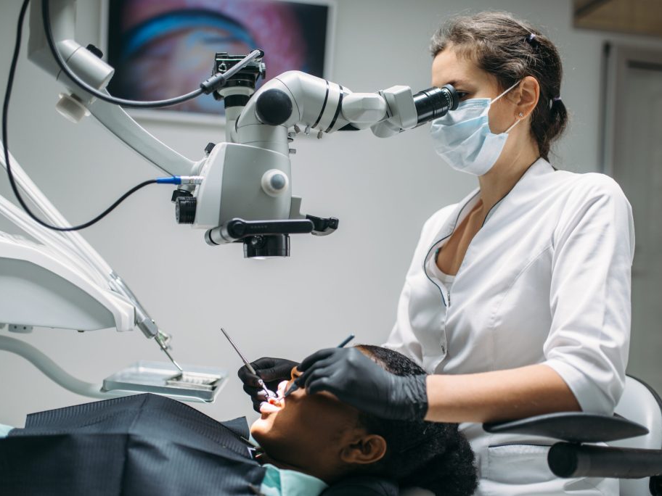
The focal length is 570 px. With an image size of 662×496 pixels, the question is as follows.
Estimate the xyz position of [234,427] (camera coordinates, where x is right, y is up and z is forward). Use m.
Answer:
(-0.20, -0.38, 1.20)

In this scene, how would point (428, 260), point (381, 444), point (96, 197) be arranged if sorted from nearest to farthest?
point (381, 444) < point (428, 260) < point (96, 197)

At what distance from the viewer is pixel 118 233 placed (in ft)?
7.12

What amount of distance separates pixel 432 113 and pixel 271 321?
1361mm

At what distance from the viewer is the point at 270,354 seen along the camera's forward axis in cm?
226

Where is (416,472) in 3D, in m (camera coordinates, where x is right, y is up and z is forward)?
(0.16, -0.42, 1.05)

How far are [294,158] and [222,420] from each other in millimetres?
1082

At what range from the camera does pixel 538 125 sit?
1321 millimetres

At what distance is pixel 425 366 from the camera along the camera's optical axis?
1319 millimetres

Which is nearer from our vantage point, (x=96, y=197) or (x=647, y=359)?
(x=96, y=197)

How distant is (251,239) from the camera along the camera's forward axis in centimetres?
95

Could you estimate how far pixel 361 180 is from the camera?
7.60 feet

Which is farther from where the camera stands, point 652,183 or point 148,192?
point 652,183

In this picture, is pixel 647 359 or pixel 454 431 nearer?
pixel 454 431

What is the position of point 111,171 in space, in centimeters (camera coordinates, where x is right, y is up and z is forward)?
(-83, 29, 215)

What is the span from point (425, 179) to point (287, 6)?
2.88 ft

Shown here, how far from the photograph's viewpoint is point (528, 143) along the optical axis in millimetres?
1317

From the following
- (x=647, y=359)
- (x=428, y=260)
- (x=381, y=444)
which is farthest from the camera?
(x=647, y=359)

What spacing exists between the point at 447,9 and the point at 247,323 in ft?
5.02

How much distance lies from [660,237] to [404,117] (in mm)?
2090

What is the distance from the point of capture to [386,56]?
231cm

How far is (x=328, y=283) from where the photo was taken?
2.30 m

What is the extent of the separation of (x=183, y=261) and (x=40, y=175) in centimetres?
61
